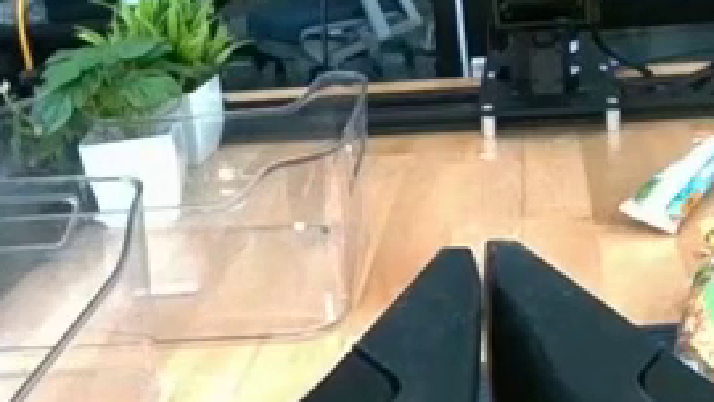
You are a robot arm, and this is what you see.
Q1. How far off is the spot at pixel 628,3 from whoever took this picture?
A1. 39.8 inches.

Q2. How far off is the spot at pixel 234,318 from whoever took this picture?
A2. 19.3 inches.

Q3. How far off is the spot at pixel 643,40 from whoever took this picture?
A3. 40.9 inches.

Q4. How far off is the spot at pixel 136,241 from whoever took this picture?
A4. 17.2 inches.

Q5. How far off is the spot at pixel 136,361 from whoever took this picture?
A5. 18.9 inches.

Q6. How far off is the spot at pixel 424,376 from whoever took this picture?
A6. 2.8 inches.

